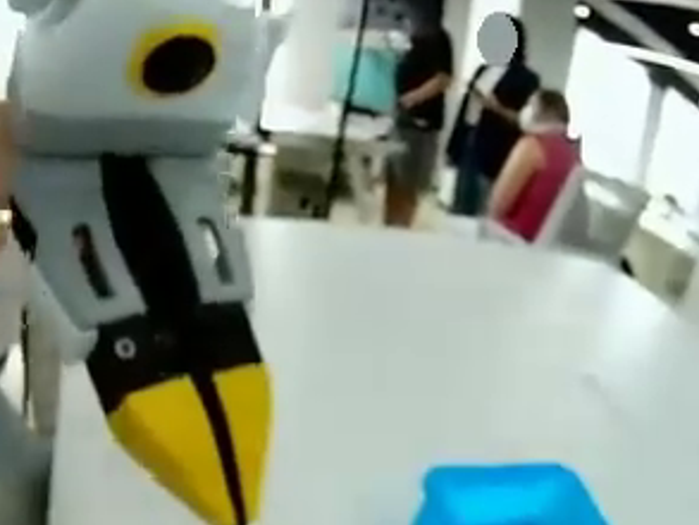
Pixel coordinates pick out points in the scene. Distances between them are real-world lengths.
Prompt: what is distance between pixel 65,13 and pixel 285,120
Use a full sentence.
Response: distance from pixel 65,13 to pixel 285,120 is roughly 252.6 cm

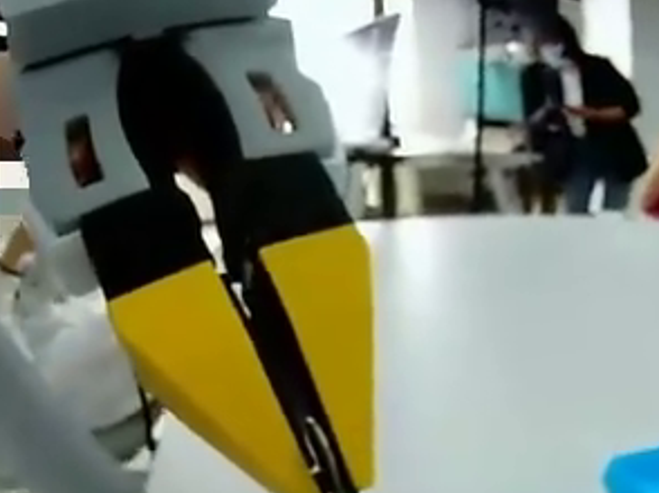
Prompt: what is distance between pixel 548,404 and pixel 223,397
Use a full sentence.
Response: distance from pixel 548,404 to pixel 223,397 is roughly 25.3 cm

